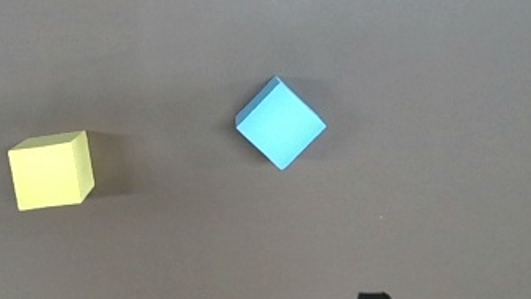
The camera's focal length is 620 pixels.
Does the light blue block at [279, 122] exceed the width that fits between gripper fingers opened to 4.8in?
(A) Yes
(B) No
B
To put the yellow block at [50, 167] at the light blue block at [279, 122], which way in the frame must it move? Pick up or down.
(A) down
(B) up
B
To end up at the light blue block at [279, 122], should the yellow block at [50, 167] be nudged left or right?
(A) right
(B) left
A
